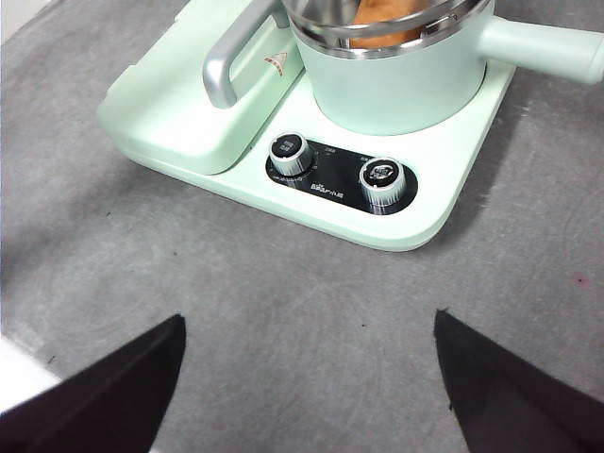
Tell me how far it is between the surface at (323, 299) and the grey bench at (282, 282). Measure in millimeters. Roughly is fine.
41 millimetres

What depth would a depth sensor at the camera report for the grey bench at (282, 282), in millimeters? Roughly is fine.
373 millimetres

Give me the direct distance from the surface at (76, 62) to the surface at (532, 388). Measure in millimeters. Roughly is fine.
752 millimetres

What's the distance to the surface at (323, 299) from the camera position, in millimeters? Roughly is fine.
355 millimetres

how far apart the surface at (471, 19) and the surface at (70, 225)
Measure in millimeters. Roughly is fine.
442 millimetres

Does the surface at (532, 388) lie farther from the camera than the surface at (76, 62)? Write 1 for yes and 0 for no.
0

